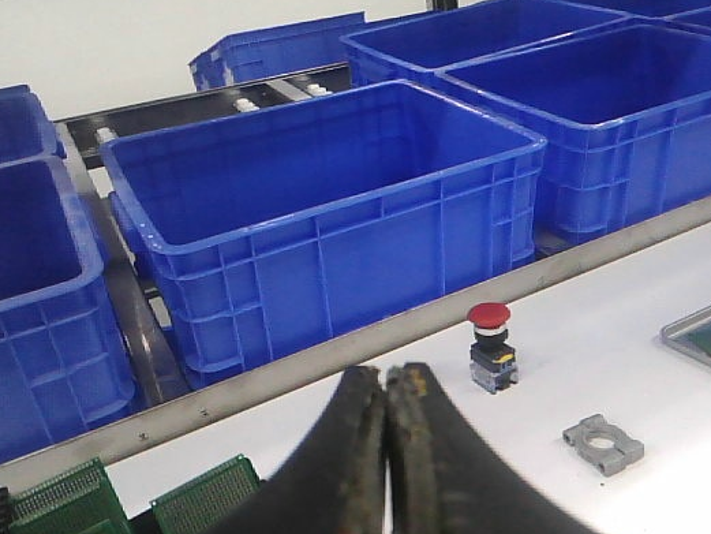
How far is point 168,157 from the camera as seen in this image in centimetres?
83.8

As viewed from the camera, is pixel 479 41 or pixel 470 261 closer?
pixel 470 261

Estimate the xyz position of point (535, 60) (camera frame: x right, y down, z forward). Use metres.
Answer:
(0.285, -0.326, 1.048)

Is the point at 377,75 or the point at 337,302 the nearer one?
the point at 337,302

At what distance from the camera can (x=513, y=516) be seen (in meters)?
0.071

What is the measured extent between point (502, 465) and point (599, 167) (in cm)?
74.3

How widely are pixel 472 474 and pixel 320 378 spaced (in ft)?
2.003

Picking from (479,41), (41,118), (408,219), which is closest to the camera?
(408,219)

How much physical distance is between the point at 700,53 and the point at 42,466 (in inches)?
41.16

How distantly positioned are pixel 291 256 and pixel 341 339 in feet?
0.372

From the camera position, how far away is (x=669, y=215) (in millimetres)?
846

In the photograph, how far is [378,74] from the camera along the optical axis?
3.655 ft

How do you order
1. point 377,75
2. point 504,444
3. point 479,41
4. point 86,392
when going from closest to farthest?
point 504,444 → point 86,392 → point 377,75 → point 479,41

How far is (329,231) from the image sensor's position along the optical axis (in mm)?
628

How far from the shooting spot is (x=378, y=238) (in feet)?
2.168

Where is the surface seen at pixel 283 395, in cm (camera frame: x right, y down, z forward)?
(-7.1, 12.7, 66.8)

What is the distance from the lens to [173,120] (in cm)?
147.2

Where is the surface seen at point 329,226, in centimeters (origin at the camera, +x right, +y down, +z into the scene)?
(-2.4, -3.8, 62.6)

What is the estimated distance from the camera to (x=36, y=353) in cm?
54.9

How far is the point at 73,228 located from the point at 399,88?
50.2 centimetres

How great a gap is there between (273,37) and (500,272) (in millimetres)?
1382

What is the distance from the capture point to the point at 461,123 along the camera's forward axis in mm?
841

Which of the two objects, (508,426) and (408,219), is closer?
(508,426)
